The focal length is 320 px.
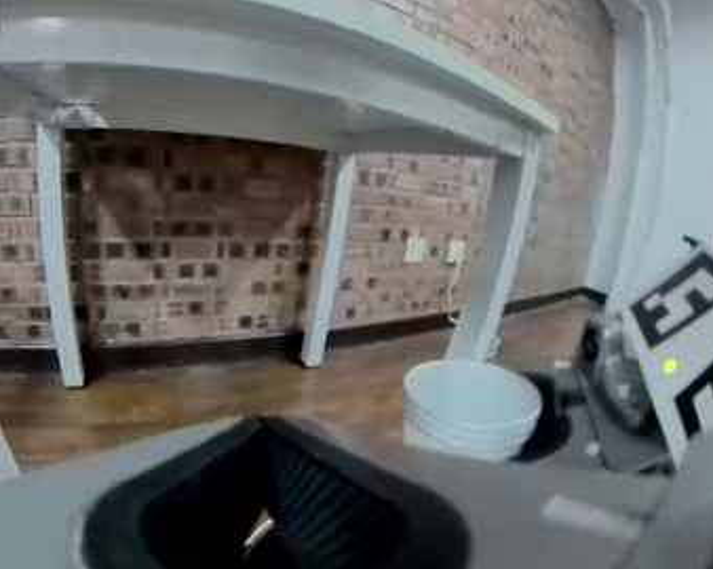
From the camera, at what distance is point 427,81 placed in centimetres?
29.2

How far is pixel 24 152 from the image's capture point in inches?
15.60

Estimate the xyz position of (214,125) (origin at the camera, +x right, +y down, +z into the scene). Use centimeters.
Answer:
(-28.8, -34.9, 58.3)

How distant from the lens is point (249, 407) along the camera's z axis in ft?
2.45

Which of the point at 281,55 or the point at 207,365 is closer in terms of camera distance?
the point at 281,55

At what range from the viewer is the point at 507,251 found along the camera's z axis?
19.20 inches

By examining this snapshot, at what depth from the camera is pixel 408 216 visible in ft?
3.67

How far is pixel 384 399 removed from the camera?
935mm

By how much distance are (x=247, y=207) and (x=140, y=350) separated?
0.50 m

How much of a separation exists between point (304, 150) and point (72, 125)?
0.58 meters

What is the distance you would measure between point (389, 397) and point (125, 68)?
96.5cm

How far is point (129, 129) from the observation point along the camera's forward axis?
534 mm

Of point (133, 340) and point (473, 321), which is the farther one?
point (133, 340)

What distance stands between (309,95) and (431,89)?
5.08 inches

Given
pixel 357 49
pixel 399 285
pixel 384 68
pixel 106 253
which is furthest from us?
pixel 399 285

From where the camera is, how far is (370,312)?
1164 mm

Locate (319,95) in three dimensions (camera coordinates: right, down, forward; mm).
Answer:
(-23, -164, 251)

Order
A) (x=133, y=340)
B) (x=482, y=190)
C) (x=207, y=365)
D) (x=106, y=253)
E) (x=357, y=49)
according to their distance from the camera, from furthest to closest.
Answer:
(x=482, y=190)
(x=207, y=365)
(x=133, y=340)
(x=106, y=253)
(x=357, y=49)

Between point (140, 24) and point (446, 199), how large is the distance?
1.18 m

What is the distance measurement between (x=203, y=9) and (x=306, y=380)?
902 mm

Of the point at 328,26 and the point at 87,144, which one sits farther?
the point at 87,144

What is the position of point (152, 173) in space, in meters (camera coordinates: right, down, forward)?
(-0.457, -0.262, 0.600)

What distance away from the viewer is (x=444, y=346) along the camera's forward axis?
1328 millimetres
